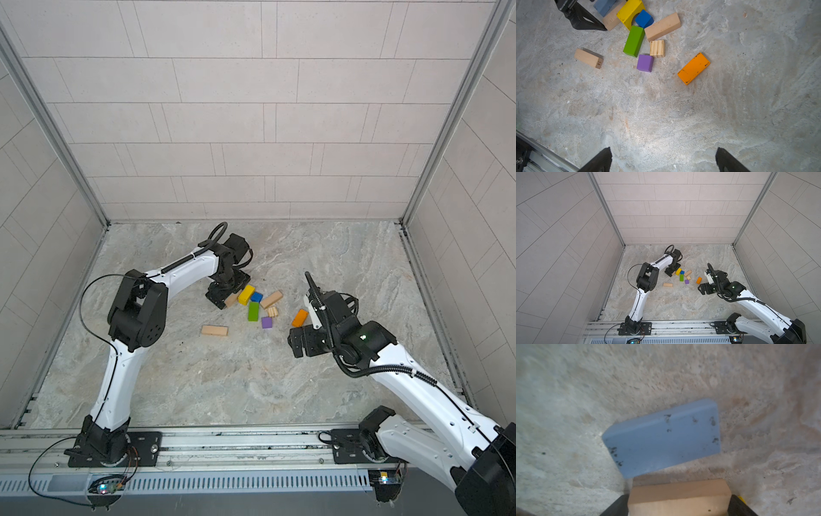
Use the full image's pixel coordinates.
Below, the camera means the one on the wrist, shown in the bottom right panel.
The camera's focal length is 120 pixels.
* **the scuffed light-blue bar at (664,438) vertical displacement from TCP boresight, wrist camera (mm; use signs: + is up):** +56
* **sideways offset of the smooth tan bar at (678,505) from fingertips (mm; use signs: + is left):** -1
